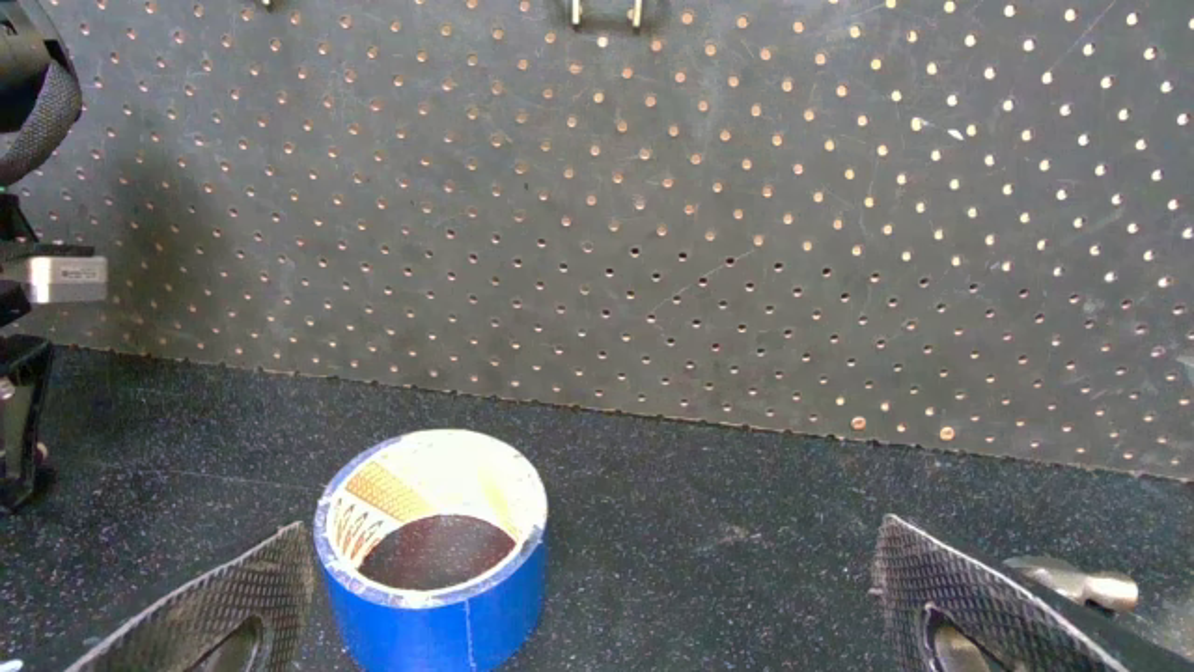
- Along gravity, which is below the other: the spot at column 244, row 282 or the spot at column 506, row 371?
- The spot at column 506, row 371.
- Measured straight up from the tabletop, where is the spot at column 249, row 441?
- 0.0 centimeters.
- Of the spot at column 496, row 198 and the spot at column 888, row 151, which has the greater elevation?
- The spot at column 888, row 151.
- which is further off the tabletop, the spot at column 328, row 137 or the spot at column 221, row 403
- The spot at column 328, row 137.
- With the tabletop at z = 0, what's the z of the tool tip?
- 15.6 centimeters.
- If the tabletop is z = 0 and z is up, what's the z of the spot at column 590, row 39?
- 20.4 centimeters.
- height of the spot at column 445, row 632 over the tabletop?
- 3.2 centimeters.
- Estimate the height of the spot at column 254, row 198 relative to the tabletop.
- 11.1 centimeters.
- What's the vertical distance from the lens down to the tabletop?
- 23.4 centimeters.
